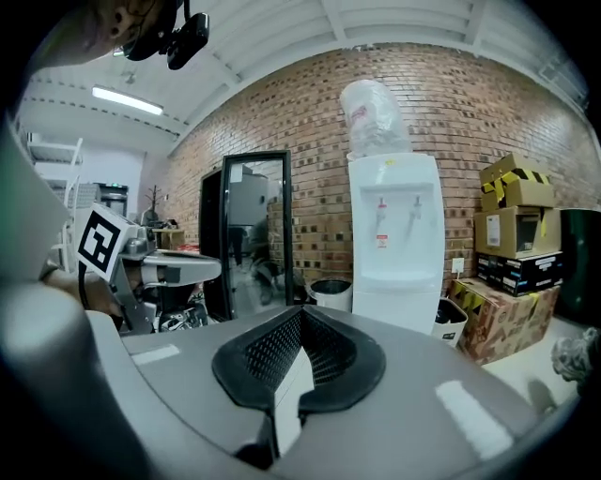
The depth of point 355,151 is 47.9cm.
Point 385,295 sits 39.4cm from the camera.
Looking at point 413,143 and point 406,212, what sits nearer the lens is point 406,212.
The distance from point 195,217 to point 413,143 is 228.7cm.
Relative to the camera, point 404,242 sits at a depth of 39.6cm.
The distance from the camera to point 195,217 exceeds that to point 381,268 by 115.0cm.
